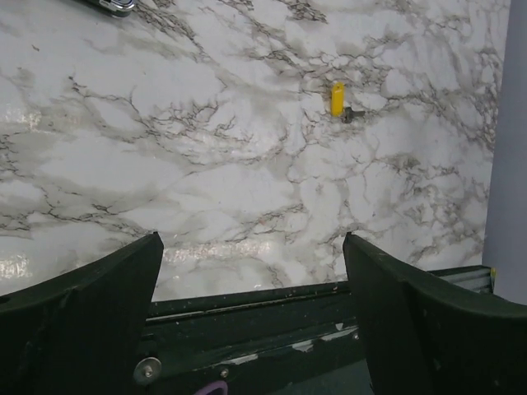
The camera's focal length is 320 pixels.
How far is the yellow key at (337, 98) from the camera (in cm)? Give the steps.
Physical size ≈ 4.6 cm
Edges: (337, 82), (337, 115)
Size in pixels = 115 - 82 = 33 px
Distance from the camera = focal length * physical size / size in pixels = 320 * 4.6 / 33 = 44.6 cm
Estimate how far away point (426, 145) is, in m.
0.61
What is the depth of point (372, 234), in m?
0.54
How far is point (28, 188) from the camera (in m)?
0.28
